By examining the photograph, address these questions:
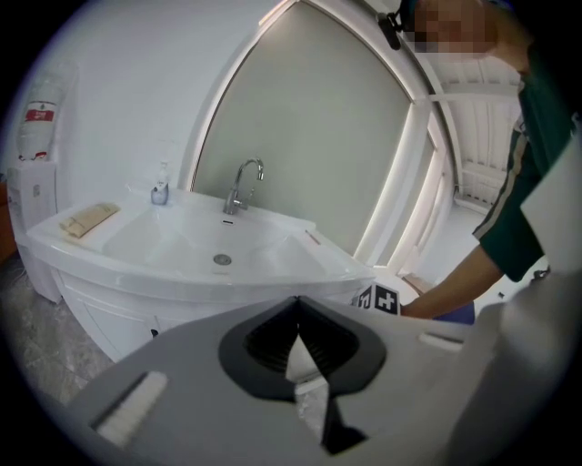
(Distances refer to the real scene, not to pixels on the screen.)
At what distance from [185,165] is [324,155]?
31.74 inches

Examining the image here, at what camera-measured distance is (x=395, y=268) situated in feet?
6.17

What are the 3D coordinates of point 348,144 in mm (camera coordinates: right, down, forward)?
(413, -653, 870)

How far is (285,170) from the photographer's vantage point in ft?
2.58

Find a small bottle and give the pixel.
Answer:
[162,189]

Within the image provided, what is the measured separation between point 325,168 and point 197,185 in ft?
2.61

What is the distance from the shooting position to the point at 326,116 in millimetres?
725

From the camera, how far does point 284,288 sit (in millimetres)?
264

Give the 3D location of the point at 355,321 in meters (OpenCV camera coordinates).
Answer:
(0.033, 0.048, 0.062)

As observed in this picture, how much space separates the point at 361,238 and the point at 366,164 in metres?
0.75

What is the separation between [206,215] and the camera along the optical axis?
1.640ft

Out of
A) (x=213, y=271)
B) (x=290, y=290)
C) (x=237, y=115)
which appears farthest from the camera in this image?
(x=237, y=115)

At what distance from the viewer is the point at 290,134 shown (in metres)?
0.70

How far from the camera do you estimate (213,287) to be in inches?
7.63

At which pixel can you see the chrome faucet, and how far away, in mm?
(233, 199), 544 mm

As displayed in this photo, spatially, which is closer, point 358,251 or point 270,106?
point 270,106

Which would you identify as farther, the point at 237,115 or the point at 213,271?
the point at 237,115

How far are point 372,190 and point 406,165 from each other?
0.48m

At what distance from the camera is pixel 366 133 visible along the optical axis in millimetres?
886
